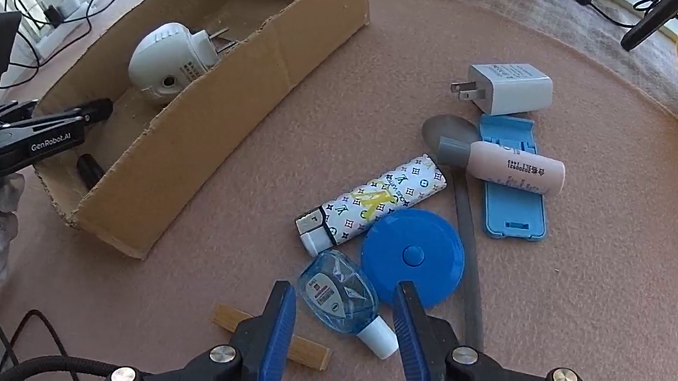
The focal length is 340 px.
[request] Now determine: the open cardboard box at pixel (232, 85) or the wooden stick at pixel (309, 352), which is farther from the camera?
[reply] The open cardboard box is the more distant one.
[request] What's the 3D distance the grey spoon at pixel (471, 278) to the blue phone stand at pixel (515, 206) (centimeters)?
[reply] They're about 4.7 centimeters apart.
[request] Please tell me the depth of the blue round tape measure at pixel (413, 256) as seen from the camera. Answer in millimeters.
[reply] Roughly 154 millimeters.
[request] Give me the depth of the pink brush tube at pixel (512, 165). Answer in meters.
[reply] Somewhere near 0.157 meters.
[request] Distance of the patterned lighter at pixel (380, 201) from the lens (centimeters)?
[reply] The patterned lighter at pixel (380, 201) sits about 17.2 centimeters away.
